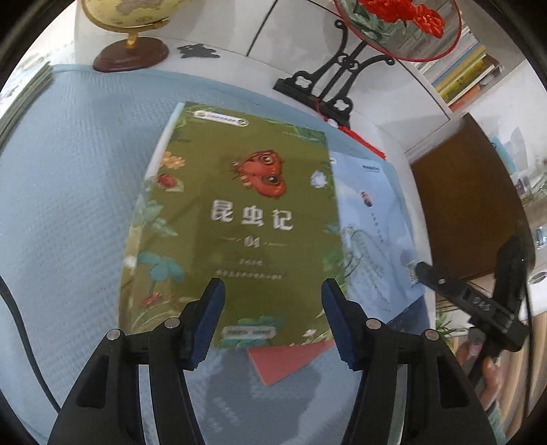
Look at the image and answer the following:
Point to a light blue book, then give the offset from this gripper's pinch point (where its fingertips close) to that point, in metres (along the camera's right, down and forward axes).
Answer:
[373, 233], offset (0.118, -0.029, 0.093)

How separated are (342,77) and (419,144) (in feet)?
0.969

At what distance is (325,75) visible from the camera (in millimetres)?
347

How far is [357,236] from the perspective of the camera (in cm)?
20.9

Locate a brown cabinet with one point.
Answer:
(472, 192)

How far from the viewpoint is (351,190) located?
9.25 inches

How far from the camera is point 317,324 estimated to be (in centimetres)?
15.4

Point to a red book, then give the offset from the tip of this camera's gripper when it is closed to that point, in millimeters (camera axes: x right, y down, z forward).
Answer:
(284, 363), offset (10, 72, 12)

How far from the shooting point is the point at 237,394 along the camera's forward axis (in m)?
0.120

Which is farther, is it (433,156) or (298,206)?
(433,156)

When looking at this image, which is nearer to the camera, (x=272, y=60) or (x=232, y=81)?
(x=232, y=81)

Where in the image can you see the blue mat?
(68, 171)

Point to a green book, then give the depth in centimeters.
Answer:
(239,219), 16.3 centimeters

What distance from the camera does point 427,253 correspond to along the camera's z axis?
1.075 ft

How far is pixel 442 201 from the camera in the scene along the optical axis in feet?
1.275

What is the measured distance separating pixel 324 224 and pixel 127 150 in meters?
0.197

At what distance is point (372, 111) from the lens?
15.82 inches

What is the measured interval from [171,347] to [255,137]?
7.61 inches

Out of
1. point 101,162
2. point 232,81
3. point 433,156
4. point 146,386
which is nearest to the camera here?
point 146,386

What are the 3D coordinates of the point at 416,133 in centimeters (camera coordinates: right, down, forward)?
(38.4, -25.1, 41.8)

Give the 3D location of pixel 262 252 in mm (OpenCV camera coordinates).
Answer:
(-7, 18, 160)

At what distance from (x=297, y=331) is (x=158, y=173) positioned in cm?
16.7
